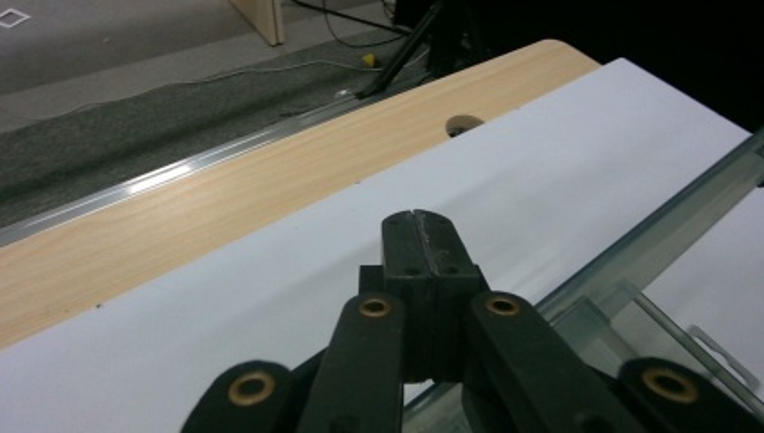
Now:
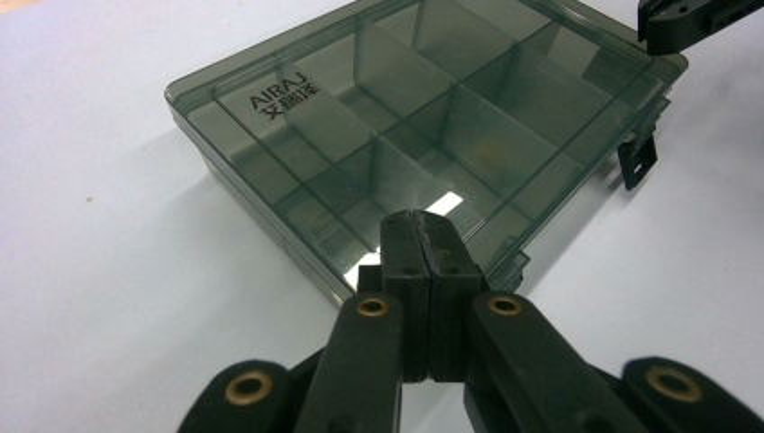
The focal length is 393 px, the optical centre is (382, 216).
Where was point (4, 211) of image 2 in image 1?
out of view
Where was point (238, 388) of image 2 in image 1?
on the gripper
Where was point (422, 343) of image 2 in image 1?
on the gripper
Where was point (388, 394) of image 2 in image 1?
on the gripper
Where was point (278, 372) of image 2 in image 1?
on the gripper
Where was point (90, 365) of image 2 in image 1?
out of view
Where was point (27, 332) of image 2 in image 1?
out of view
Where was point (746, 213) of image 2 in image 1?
out of view
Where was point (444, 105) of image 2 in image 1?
out of view
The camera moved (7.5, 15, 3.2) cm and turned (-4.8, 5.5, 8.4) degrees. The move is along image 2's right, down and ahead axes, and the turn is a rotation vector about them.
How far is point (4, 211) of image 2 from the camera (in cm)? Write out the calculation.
Match in image 1: out of view, so can't triangulate
Estimated depth: about 16.4 cm
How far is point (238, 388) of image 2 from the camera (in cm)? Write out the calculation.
Match in image 1: it moves with the camera, so can't triangulate
Estimated depth: about 5.6 cm
